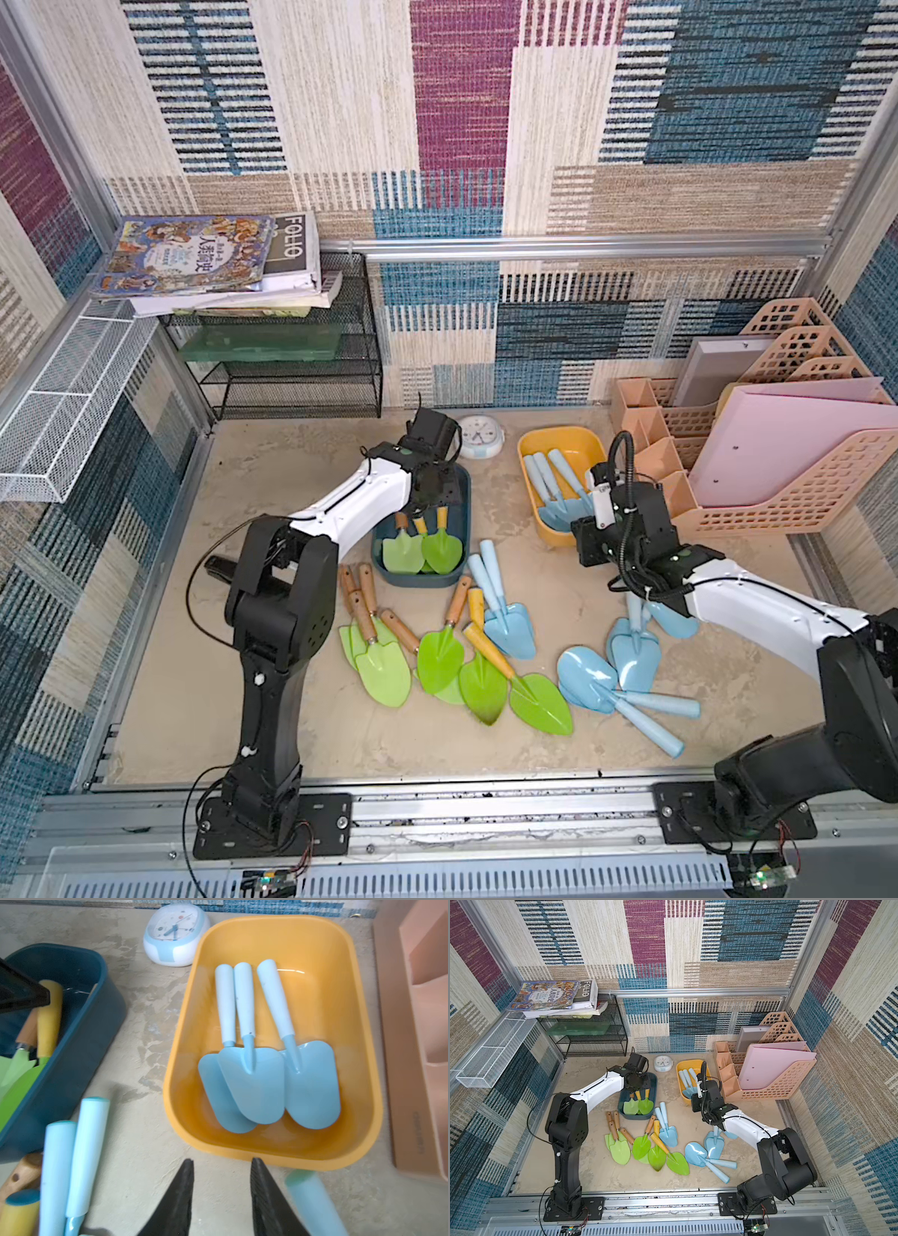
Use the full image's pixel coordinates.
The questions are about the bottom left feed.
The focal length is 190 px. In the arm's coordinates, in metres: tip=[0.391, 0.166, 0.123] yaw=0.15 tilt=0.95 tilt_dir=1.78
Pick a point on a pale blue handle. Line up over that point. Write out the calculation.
Pale blue handle: pixel (313, 1203)
Spot straight below the gripper: (230, 1174)
Error right in the image: about 0.058 m
Error up in the image: about -0.015 m
Image right, in the arm's axes = (cos(yaw), sin(yaw)) = (cos(0.15), sin(0.15)) = (0.989, 0.149)
Image up, in the arm's axes = (-sin(yaw), cos(yaw)) = (-0.149, 0.989)
Move = error right * image right + error up * image up = 0.058 * (0.989, 0.149) + (-0.015) * (-0.149, 0.989) = (0.060, -0.006) m
New position = tip + move = (0.391, 0.166) + (0.060, -0.006) = (0.451, 0.160) m
Distance to move = sqrt(0.060^2 + (-0.006)^2) = 0.060 m
Lined up to begin with (within 0.02 m)? 0.060 >= 0.02, so no
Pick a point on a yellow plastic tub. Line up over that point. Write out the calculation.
Yellow plastic tub: pixel (353, 1030)
Spot straight below the gripper: (230, 1174)
Error right in the image: about 0.116 m
Error up in the image: about 0.109 m
Image right, in the arm's axes = (cos(yaw), sin(yaw)) = (cos(0.15), sin(0.15)) = (0.989, 0.149)
Image up, in the arm's axes = (-sin(yaw), cos(yaw)) = (-0.149, 0.989)
Move = error right * image right + error up * image up = 0.116 * (0.989, 0.149) + 0.109 * (-0.149, 0.989) = (0.098, 0.125) m
New position = tip + move = (0.391, 0.166) + (0.098, 0.125) = (0.489, 0.291) m
Distance to move = sqrt(0.098^2 + 0.125^2) = 0.159 m
Lined up to begin with (within 0.02 m)? 0.159 >= 0.02, so no
